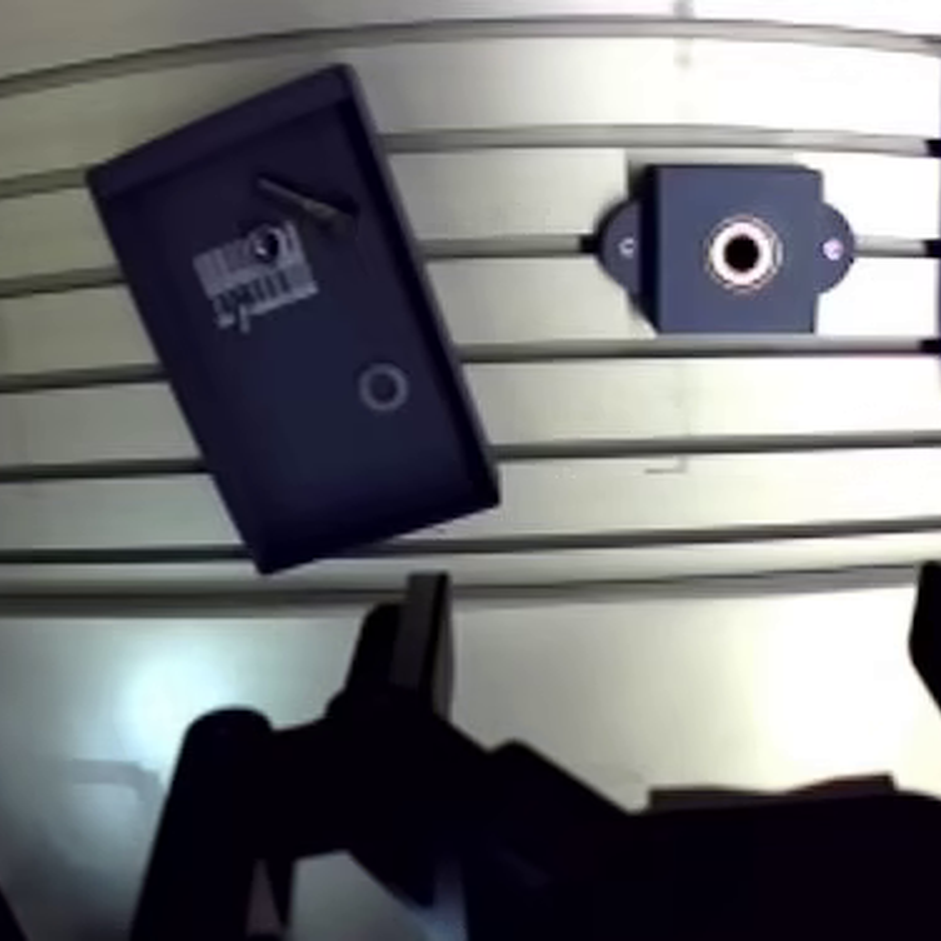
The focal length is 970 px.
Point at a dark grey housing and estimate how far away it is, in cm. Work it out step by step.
Location: (684, 286)
Edge pixels: (719, 163), (719, 334)
Size in the image = 334 - 163 = 171 px
Actual size ≈ 7.5 cm
Depth = focal length * actual size / size in the image = 970 * 7.5 / 171 = 42.5 cm
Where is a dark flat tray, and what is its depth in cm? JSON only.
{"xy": [329, 489], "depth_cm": 46.6}
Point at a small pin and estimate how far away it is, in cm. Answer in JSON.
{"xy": [306, 203], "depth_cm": 39.7}
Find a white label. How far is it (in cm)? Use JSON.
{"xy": [251, 271], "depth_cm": 41.9}
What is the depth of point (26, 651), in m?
0.49
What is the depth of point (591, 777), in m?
0.54
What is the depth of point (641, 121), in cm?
40.2
